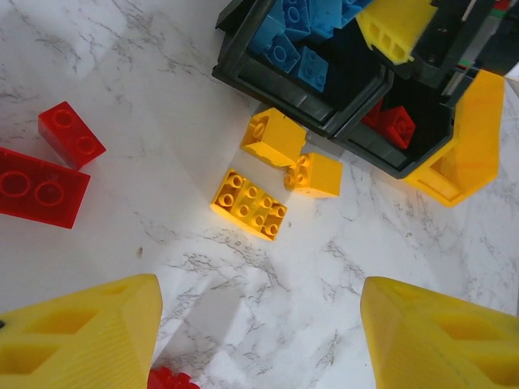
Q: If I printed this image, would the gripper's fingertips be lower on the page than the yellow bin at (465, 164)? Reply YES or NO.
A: YES.
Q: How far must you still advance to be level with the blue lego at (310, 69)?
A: Approx. 23.7 centimetres.
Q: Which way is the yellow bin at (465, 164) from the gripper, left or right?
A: Right, that's it.
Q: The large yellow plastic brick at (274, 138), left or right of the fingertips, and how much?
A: 0.9 centimetres right, approximately.
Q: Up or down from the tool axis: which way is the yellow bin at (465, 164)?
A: It's down in the gripper's frame.
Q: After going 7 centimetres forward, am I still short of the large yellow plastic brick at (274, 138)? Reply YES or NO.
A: YES
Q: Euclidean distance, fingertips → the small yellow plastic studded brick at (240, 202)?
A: About 15.0 centimetres.
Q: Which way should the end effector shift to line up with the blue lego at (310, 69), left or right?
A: My answer: right.
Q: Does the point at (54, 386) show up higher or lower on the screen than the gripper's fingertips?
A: The point at (54, 386) is lower in the frame.
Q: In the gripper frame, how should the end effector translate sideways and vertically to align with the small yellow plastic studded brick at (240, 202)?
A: You'd move 1.7 centimetres left and 5.3 centimetres down.
